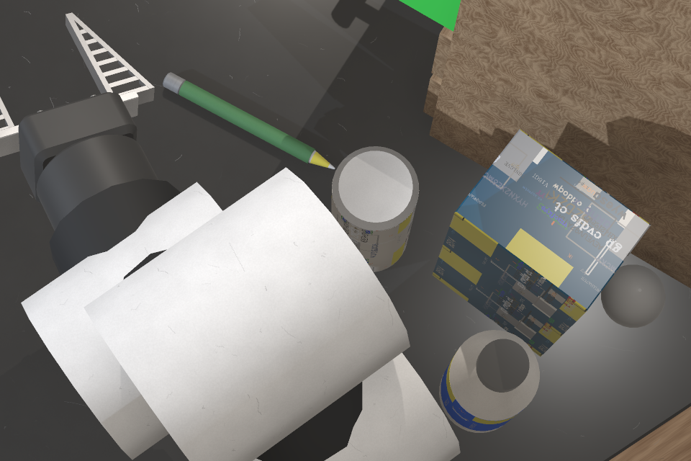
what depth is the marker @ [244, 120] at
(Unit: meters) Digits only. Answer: 1.003
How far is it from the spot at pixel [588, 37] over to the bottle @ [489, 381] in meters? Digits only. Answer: 0.218
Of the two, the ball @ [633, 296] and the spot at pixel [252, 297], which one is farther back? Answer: ball @ [633, 296]
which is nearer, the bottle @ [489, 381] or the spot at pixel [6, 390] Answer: bottle @ [489, 381]
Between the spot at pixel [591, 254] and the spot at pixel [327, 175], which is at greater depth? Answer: spot at pixel [327, 175]
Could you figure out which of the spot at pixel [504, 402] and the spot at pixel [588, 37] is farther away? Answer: spot at pixel [504, 402]
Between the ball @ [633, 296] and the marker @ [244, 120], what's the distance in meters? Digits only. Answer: 0.293
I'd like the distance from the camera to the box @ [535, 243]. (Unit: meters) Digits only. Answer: 0.811
